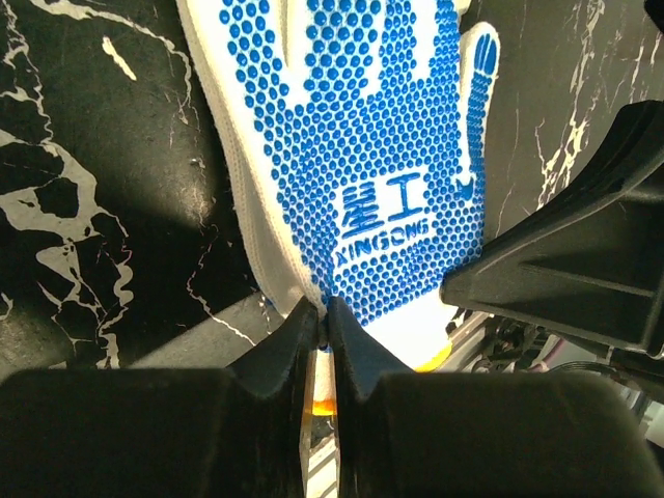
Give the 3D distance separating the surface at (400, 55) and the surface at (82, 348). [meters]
roughly 0.139 m
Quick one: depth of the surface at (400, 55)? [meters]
About 0.138 m from the camera.
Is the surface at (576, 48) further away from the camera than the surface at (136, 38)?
Yes
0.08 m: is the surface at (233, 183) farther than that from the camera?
Yes
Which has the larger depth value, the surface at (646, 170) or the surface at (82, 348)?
It would be the surface at (646, 170).
